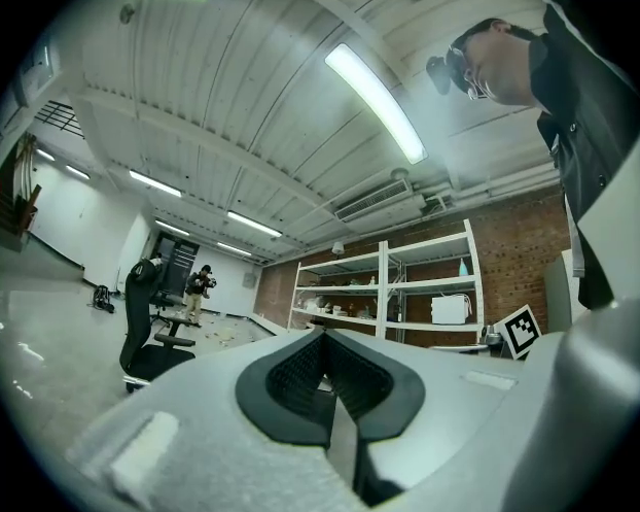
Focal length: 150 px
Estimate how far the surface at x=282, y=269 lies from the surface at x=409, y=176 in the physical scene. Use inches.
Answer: I get 185.3 inches.
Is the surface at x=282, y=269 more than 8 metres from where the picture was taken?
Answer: No
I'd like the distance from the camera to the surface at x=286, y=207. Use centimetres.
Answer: Its depth is about 302.1 centimetres.
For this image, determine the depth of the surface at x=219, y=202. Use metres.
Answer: Close to 3.038 metres.
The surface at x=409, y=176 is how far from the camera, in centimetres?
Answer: About 182.4 centimetres from the camera.
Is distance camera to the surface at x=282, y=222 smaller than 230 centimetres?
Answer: No
